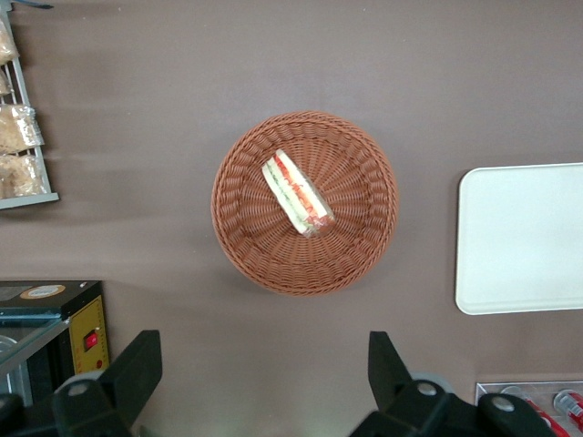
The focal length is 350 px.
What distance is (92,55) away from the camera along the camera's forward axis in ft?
1.850

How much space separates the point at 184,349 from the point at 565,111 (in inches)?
30.80

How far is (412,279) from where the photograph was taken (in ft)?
2.085

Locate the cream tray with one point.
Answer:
(519, 239)

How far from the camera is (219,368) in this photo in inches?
26.08

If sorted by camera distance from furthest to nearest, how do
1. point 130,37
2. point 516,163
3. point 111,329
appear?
point 111,329 → point 516,163 → point 130,37

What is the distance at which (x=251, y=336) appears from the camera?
652mm

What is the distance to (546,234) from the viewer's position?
24.45 inches

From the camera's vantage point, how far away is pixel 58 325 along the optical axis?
0.505 meters

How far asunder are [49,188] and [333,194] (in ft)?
1.553

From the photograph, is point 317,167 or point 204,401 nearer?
point 317,167

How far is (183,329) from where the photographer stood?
25.50 inches

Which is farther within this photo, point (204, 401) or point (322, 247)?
point (204, 401)

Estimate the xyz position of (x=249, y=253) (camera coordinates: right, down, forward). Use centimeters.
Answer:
(-7.6, 5.1, 59.5)

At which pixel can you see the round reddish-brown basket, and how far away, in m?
[246,237], 0.603 m

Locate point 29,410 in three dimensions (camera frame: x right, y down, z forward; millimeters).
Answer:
(-77, 54, 103)

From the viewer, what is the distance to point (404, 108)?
22.93 inches

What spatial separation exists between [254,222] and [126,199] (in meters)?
0.225

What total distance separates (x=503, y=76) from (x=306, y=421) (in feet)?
2.329

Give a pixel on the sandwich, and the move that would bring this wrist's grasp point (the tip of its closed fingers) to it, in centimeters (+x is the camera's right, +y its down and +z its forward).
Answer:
[296, 193], offset (1.6, -9.5, 33.9)

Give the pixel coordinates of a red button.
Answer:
[89, 339]
